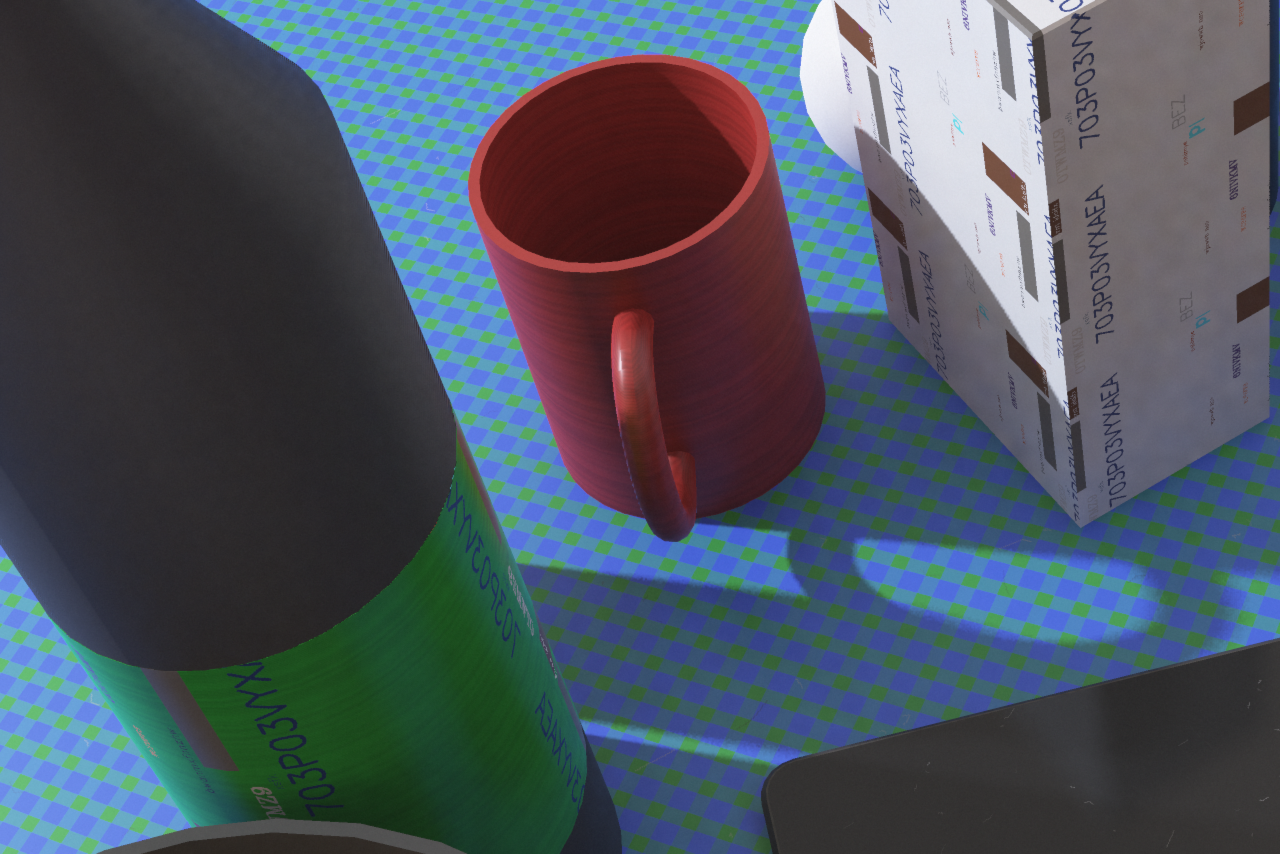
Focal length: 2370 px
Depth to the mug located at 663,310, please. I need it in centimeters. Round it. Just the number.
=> 57
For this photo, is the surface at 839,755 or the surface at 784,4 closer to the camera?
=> surface at 839,755
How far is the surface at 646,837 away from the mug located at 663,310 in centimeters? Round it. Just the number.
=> 13
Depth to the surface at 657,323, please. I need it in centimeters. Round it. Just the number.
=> 57
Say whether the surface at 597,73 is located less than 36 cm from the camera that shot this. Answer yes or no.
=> no
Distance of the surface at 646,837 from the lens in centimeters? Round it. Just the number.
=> 57
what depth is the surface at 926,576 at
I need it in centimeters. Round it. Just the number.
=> 60
